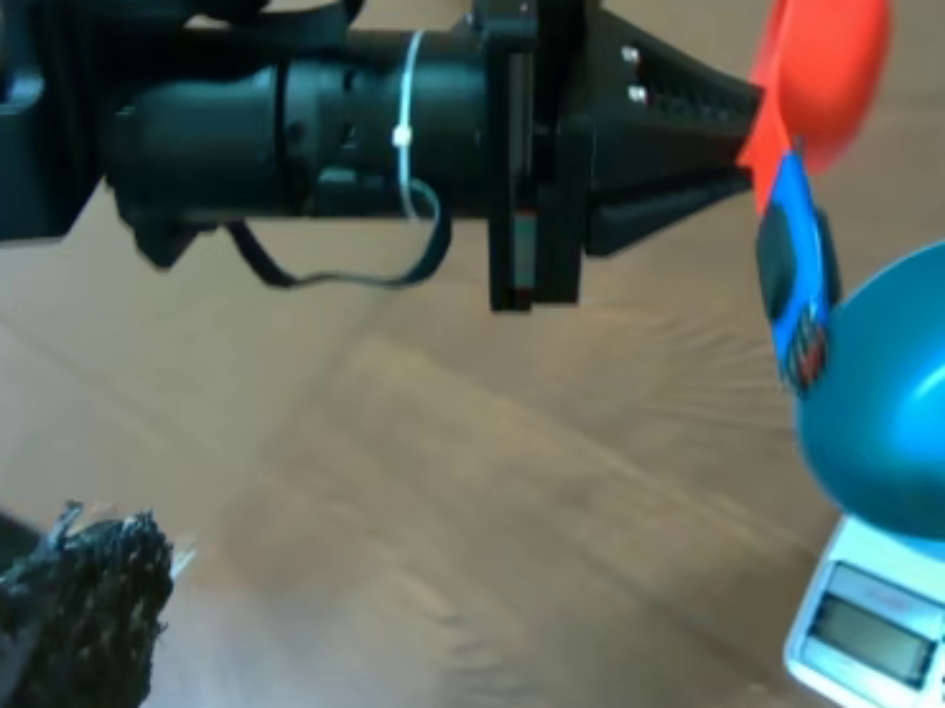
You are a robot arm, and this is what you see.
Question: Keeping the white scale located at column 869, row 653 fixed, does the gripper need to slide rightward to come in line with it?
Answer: yep

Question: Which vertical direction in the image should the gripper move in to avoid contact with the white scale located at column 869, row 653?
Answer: up

